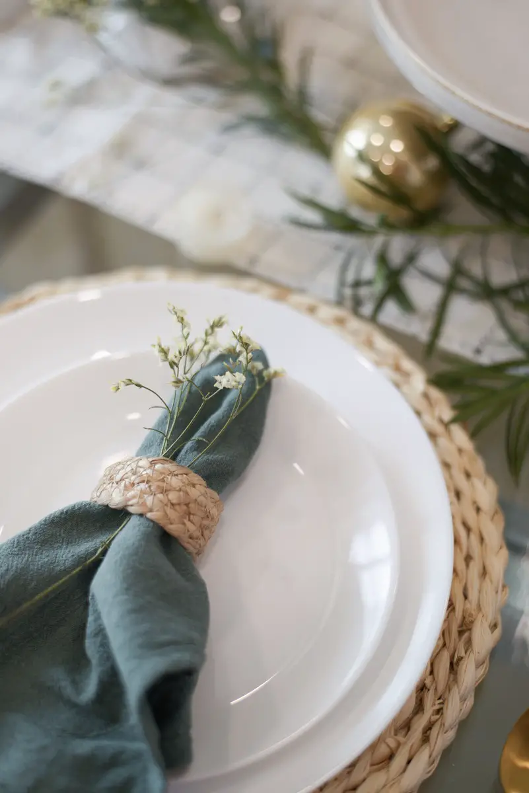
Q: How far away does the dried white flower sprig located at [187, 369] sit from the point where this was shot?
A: 52.2 cm, roughly.
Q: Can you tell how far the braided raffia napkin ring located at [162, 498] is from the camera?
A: The camera is 45.4 cm from the braided raffia napkin ring located at [162, 498].
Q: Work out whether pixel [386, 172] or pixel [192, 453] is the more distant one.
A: Pixel [386, 172] lies farther out.
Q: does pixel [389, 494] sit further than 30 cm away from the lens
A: Yes.
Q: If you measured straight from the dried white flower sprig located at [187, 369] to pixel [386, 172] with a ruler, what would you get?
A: Roughly 20.9 cm.
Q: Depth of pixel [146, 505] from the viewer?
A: About 45.3 cm from the camera.
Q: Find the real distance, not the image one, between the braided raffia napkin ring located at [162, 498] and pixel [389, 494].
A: About 10.6 cm apart.
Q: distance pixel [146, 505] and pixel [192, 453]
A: I'd say 4.3 cm.
